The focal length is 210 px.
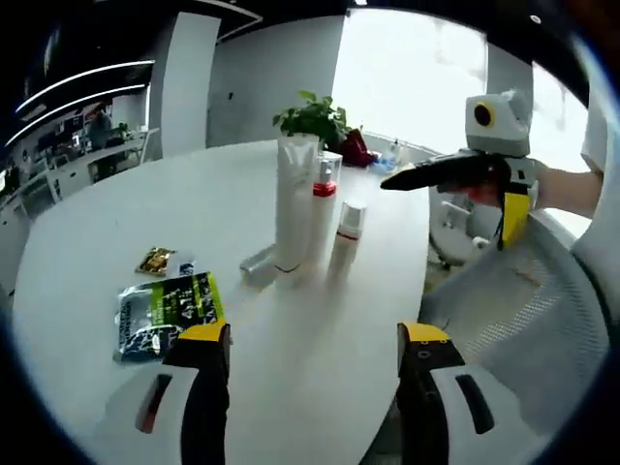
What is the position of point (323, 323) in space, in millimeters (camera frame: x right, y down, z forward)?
(11, 108, 229)

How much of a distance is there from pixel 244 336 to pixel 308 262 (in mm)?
137

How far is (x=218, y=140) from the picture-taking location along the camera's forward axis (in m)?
3.023

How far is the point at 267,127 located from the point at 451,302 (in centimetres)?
298.5

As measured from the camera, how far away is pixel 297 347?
0.197 meters

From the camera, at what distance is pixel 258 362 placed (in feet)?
0.568

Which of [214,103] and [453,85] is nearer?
[453,85]

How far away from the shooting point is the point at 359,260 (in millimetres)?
343

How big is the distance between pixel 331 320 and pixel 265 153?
97.7 cm

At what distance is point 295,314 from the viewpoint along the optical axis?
234 mm

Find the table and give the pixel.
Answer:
[97, 223]

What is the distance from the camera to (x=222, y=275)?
0.878 feet

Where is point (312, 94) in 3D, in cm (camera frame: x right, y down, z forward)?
(-0.9, -70.8, 88.3)

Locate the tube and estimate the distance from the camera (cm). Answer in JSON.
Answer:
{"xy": [294, 202], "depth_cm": 20.1}

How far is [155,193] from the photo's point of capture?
465 millimetres

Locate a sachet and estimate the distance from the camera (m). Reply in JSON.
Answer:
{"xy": [165, 312], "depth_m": 0.190}

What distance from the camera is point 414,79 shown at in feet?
5.253

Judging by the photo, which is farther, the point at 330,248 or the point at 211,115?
the point at 211,115

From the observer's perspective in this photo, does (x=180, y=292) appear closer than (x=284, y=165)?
No

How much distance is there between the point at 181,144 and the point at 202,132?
0.389m

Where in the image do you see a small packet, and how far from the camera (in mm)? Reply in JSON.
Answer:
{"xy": [154, 260], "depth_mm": 258}
